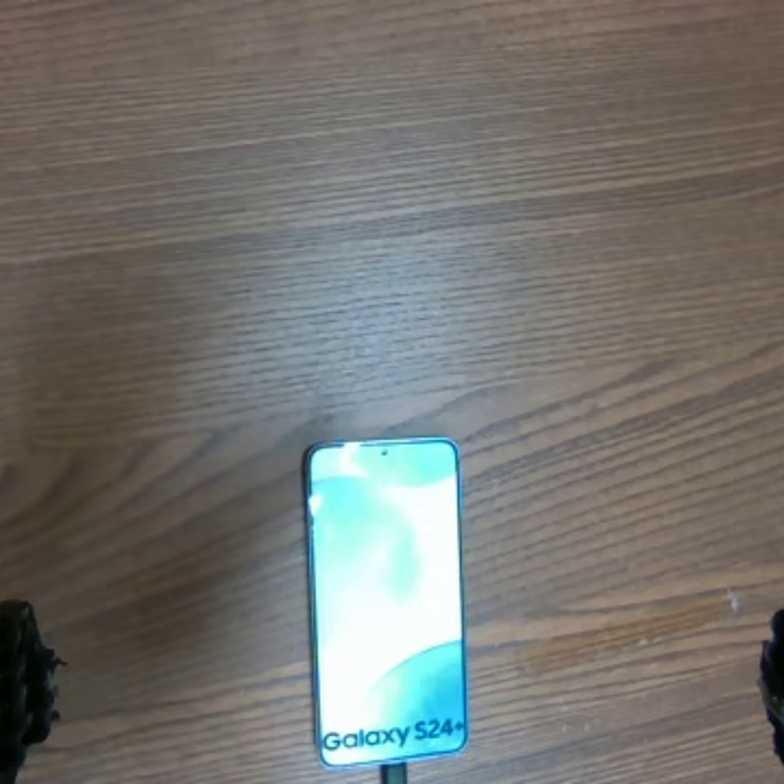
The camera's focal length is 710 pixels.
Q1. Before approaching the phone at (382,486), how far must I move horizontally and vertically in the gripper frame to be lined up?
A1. 0.2 cm left, 11.9 cm down.

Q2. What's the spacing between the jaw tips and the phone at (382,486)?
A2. Approximately 24.7 cm.

